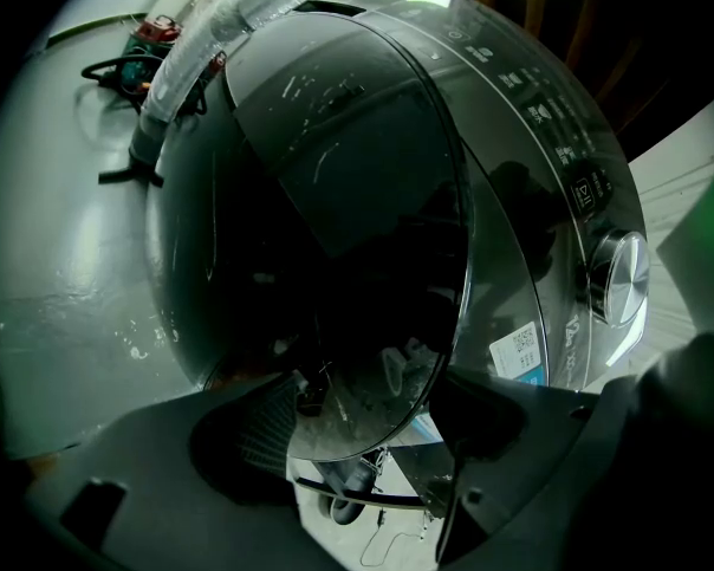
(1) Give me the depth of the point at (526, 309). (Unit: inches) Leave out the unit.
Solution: 3.1
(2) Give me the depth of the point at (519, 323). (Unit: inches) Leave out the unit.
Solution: 3.2
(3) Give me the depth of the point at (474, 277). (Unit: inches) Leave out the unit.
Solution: 3.4
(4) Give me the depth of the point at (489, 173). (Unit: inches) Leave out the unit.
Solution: 2.8
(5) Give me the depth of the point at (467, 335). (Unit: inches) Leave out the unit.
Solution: 3.7
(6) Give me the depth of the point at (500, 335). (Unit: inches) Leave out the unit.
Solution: 3.4
